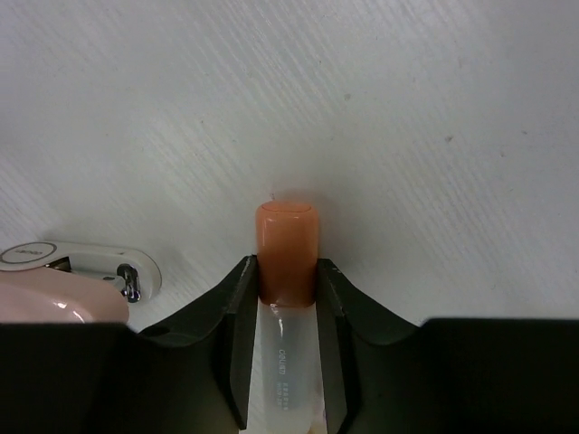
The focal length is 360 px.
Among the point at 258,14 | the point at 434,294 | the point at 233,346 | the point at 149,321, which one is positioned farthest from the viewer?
the point at 149,321

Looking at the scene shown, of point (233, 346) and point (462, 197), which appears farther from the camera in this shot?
point (462, 197)

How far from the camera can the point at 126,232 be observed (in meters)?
0.156

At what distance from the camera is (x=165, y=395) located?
0.160 ft

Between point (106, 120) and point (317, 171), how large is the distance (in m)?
0.085

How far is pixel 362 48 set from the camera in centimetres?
11.9

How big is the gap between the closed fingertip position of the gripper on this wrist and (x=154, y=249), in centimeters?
5.9

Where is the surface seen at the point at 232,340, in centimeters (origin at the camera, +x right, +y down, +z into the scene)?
(-1.2, 2.8, 7.9)

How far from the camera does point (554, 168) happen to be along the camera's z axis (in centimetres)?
12.4

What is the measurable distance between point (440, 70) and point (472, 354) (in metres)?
0.112

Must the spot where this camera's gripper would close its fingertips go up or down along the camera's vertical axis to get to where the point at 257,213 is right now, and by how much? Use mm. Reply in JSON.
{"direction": "up", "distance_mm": 21}

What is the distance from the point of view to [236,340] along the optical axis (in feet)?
0.277

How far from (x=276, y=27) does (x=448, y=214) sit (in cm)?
9.2

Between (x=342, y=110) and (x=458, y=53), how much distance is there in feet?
0.136

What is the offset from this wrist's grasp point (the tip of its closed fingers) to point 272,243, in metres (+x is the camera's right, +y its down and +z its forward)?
(-0.005, -0.010, -0.017)

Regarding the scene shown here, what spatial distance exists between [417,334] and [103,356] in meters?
0.031

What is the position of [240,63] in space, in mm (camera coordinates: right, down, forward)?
(-16, -54, 126)

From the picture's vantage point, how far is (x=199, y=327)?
0.076m

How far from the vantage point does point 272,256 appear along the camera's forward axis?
5.26 inches

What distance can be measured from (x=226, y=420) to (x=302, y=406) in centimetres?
10.0

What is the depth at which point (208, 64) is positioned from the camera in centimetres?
12.8

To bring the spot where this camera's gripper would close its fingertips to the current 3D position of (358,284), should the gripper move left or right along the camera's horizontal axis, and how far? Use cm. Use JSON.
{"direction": "right", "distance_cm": 3.0}

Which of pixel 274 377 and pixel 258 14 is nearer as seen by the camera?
pixel 258 14

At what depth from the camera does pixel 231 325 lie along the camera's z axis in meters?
0.080

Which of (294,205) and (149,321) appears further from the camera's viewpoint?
(149,321)

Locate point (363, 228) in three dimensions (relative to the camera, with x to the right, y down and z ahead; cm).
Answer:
(3.0, 0.5, 14.1)

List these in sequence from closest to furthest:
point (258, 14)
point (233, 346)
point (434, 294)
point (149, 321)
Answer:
point (233, 346) → point (258, 14) → point (434, 294) → point (149, 321)
